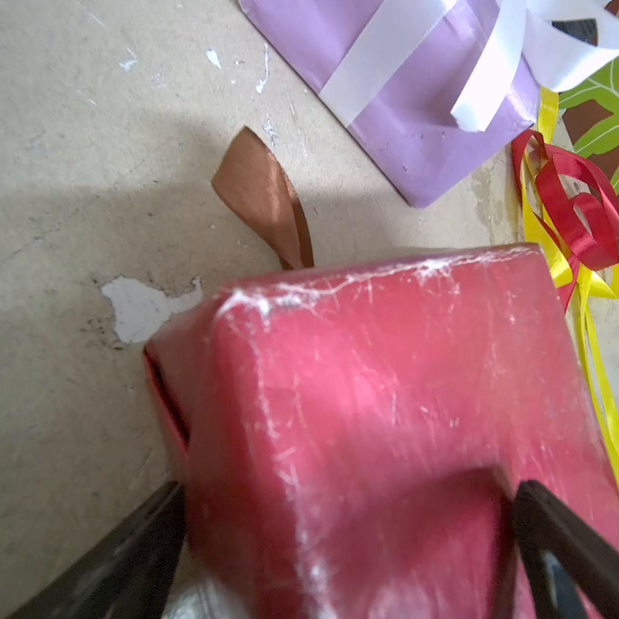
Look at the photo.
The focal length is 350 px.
Operator: An arm moving in from the image's right side grabs the first object it reaches horizontally. Which is it, the brown ribbon near (251,183) or the glossy white ribbon near (561,59)?
Robot: the glossy white ribbon
Operator: A speaker who always confuses left and right asks for 'the left one' of the glossy white ribbon near (561,59) and the brown ribbon near (251,183) in this picture. Which do they actually want, the brown ribbon near (251,183) or the glossy white ribbon near (561,59)?
Robot: the glossy white ribbon
